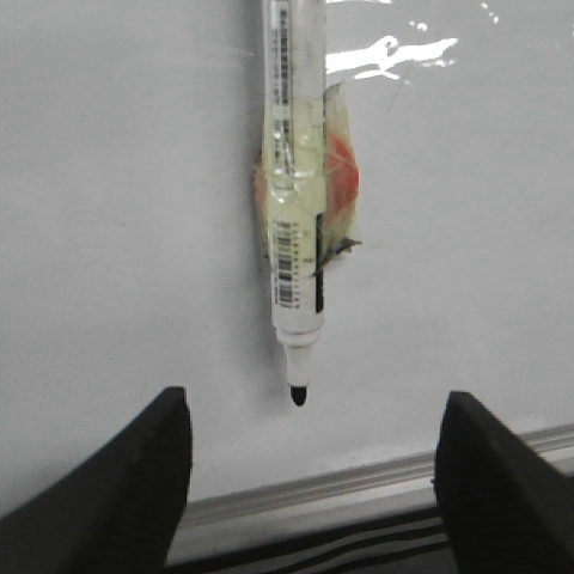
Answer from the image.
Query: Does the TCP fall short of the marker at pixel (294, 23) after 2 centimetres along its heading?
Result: yep
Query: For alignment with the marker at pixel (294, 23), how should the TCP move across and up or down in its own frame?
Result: 0.4 centimetres to the left, then 7.6 centimetres up
